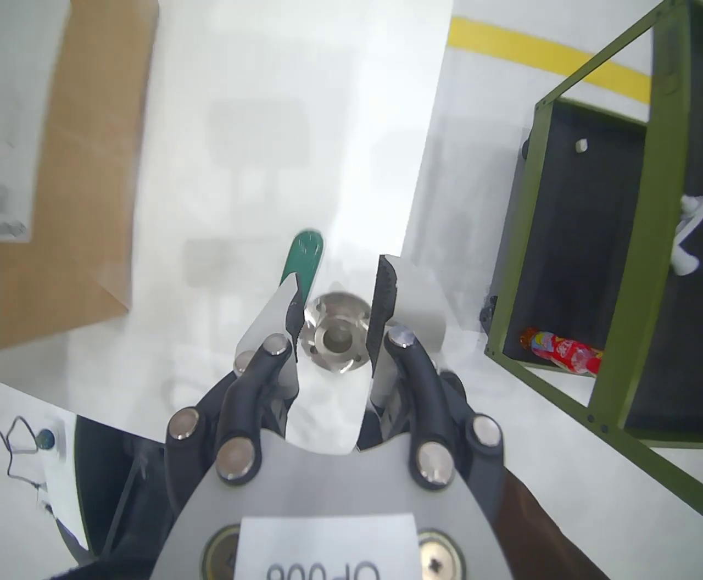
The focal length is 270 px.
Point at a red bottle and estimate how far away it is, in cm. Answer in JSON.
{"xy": [559, 349], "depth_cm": 53.4}
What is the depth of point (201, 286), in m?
0.189
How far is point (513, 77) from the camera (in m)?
0.720
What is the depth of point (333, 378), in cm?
19.0
